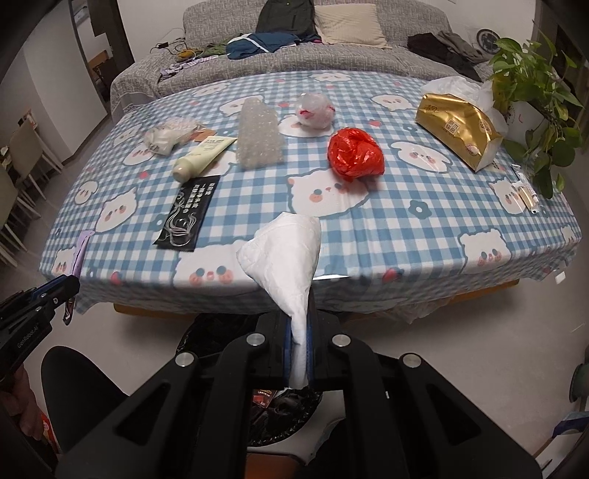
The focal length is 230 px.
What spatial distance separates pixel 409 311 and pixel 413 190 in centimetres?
26.6

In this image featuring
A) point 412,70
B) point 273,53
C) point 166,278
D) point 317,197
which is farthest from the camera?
point 273,53

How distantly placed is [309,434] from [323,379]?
651 mm

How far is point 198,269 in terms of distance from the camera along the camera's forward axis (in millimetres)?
228

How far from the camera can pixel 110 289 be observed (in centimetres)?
24.8

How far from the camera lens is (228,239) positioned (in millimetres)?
245

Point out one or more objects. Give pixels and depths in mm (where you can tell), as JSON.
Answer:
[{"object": "white tissue", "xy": [287, 254], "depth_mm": 122}, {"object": "grey sofa", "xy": [313, 52], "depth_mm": 804}, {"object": "gold tissue box", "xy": [457, 129], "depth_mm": 286}, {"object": "bin bag", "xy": [280, 416], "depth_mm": 344}, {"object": "potted plant", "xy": [534, 96]}]

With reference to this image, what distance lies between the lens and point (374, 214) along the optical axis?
0.253 meters

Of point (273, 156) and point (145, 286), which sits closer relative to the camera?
point (145, 286)

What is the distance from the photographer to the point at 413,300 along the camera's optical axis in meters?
0.317

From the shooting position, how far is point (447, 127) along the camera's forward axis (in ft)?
0.980

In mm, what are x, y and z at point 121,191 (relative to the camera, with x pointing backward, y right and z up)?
(-306, -321, 87)

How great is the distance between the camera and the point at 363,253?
0.750ft

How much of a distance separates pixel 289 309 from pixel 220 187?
0.233 meters

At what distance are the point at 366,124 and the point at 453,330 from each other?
66.7cm

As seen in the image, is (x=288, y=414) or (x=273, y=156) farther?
(x=288, y=414)

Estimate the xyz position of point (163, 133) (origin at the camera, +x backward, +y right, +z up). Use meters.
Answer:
(-0.314, -0.241, 0.187)

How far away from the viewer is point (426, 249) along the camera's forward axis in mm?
227
